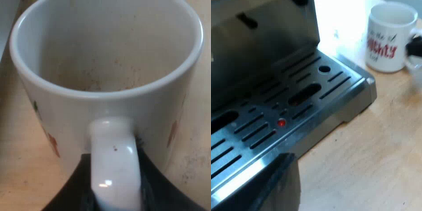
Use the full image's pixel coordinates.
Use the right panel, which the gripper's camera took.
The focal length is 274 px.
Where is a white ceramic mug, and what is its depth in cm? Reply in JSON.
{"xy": [389, 36], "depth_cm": 45.0}
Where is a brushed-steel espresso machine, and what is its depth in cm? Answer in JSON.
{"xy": [260, 44], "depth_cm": 36.8}
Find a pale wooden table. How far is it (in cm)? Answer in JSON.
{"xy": [387, 143], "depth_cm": 40.8}
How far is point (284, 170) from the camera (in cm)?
9.9
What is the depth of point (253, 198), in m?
0.081
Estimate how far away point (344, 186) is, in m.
0.357
